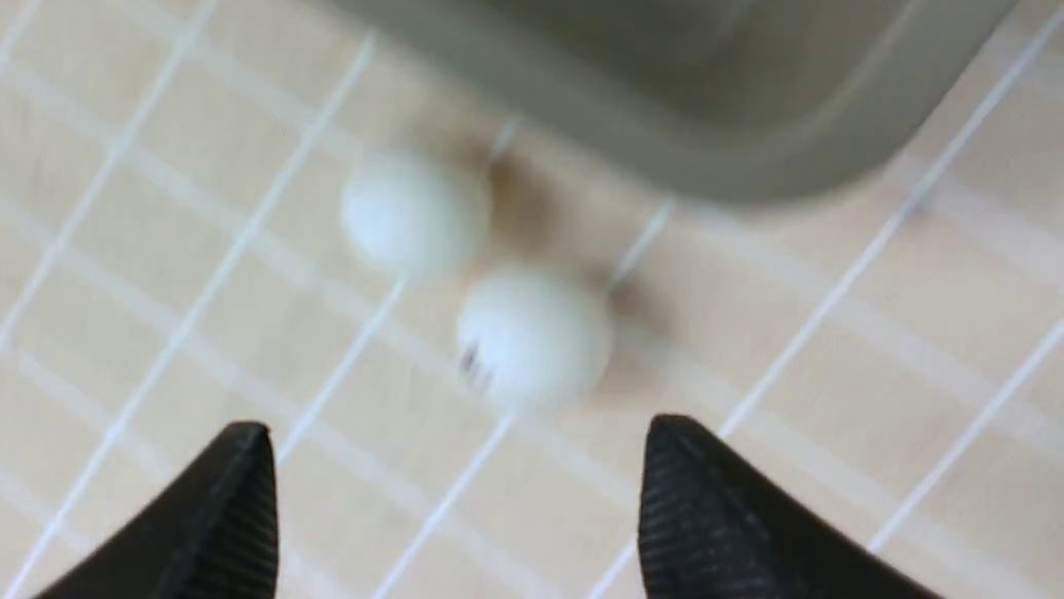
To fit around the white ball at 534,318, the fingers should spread 3.8 cm.
